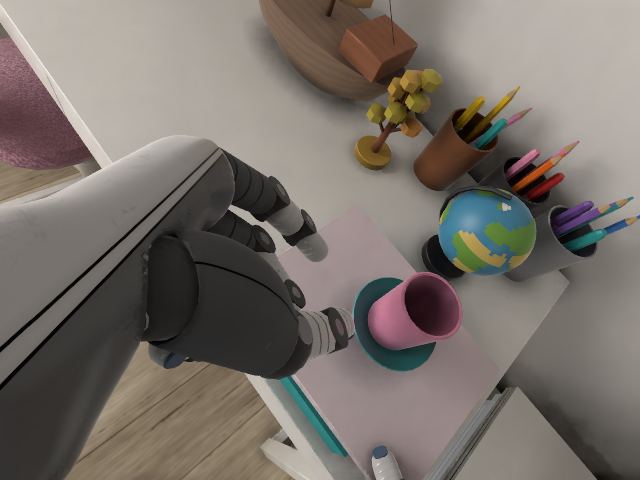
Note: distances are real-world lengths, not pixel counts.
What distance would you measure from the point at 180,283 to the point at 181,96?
488 mm

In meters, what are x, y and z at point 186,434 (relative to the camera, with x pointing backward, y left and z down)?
(-0.930, 0.358, 0.521)

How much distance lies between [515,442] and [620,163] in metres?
0.519

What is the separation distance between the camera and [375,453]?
1.031ft

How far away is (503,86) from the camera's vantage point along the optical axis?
0.514 metres

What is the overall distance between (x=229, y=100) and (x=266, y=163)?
0.399 ft

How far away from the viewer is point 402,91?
44.5 cm

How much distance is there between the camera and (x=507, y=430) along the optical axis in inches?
25.83

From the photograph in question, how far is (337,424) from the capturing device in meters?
0.325

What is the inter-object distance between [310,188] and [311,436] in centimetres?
31.1

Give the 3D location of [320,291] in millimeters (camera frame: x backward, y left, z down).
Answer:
(-376, -1, 56)

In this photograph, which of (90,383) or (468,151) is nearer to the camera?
(90,383)

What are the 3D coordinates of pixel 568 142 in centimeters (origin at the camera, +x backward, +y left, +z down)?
(-48.7, -34.9, -13.7)

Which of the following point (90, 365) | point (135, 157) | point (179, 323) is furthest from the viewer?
point (135, 157)

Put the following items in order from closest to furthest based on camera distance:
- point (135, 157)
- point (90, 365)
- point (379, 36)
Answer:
1. point (90, 365)
2. point (135, 157)
3. point (379, 36)

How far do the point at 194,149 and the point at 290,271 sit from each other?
0.810ft

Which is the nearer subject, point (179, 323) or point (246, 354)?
point (179, 323)

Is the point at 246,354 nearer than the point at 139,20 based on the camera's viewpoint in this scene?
Yes

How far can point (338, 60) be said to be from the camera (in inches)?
19.21

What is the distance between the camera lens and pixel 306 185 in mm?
498

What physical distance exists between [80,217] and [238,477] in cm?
106.6

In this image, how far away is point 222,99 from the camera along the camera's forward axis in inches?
20.49

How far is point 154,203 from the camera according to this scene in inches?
4.06
